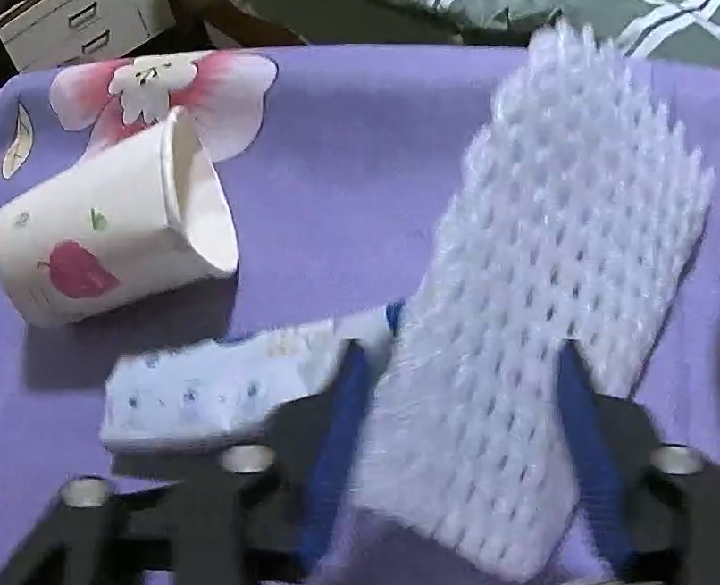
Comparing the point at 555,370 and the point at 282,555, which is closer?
the point at 282,555

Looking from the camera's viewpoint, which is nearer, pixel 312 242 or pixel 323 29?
pixel 312 242

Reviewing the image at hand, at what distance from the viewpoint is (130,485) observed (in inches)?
6.53

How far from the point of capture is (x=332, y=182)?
0.705 feet

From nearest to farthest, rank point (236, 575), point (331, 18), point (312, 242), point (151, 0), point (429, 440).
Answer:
1. point (236, 575)
2. point (429, 440)
3. point (312, 242)
4. point (331, 18)
5. point (151, 0)

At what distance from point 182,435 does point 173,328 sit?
0.050 meters

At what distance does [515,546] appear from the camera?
114 millimetres

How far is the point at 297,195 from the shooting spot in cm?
21.7

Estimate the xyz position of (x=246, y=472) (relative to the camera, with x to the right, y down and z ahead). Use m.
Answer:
(-0.018, 0.027, 0.079)

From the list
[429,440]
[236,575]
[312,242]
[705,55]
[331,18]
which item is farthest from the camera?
[331,18]

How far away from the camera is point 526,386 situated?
120 mm

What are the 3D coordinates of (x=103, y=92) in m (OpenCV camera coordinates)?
(-0.149, -0.105, 0.271)

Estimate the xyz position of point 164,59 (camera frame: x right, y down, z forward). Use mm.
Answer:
(-111, -121, 267)

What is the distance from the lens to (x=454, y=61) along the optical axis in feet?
0.704

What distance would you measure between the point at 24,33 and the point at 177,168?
66.91 inches

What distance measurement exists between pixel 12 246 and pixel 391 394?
0.147 m

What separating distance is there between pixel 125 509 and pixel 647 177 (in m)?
0.150

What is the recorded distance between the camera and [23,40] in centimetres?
135.2

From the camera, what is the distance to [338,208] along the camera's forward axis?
0.209m

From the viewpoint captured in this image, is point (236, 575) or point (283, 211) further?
point (283, 211)

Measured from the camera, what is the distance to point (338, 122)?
0.223m

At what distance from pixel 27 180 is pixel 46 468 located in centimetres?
17.9

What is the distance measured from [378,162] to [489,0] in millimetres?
519
